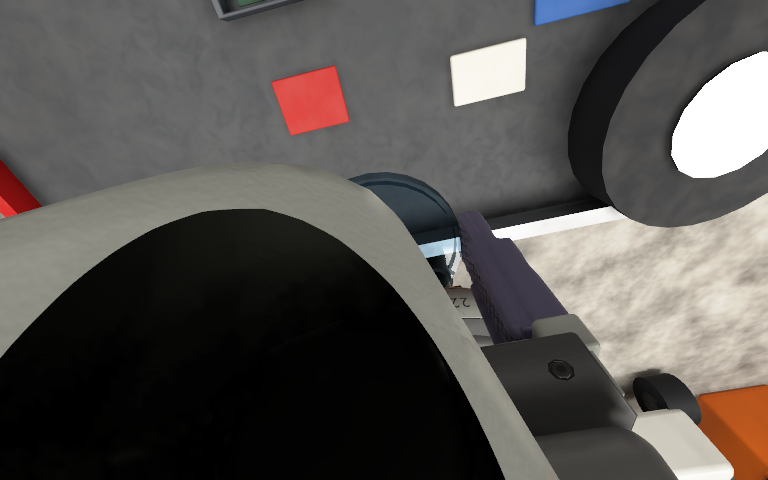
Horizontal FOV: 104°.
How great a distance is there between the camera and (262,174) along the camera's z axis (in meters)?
0.021

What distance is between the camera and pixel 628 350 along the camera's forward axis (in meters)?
2.256

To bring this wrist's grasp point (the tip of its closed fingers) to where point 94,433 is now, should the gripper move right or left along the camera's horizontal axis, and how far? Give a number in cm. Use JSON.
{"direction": "left", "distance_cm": 4.9}

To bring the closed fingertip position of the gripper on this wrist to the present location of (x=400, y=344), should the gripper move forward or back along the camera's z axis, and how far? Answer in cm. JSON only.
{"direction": "back", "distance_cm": 11.0}

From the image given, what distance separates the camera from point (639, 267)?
1.846 meters

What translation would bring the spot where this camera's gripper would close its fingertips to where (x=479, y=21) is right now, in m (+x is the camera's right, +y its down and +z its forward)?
(0.134, -0.312, 0.263)

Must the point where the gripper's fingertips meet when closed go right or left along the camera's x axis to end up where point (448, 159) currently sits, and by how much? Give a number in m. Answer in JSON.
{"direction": "right", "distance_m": 0.112}

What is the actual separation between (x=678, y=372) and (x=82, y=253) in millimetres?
3559

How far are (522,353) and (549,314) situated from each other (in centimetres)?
2.5

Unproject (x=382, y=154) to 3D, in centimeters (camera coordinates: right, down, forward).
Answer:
(-0.3, -14.6, 51.1)

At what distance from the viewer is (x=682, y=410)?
83.66 inches

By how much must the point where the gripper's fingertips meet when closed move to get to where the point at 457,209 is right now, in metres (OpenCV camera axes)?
(0.140, -0.064, 0.412)

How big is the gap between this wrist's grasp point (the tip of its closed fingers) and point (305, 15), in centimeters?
41.5

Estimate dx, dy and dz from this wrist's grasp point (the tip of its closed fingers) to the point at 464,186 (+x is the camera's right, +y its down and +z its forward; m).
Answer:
(0.147, -0.104, 0.389)

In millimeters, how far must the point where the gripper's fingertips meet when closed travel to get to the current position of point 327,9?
412

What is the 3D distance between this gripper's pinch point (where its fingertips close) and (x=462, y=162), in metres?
0.415

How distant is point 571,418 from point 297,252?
0.056 meters

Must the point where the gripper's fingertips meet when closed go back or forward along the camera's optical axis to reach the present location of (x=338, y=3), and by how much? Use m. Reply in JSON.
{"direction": "forward", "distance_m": 0.246}

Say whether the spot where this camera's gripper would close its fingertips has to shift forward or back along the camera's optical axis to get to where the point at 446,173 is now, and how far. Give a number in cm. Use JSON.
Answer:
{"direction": "forward", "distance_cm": 37.5}

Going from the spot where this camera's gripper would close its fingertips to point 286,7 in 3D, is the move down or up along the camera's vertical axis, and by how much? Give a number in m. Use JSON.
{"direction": "up", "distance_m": 0.319}
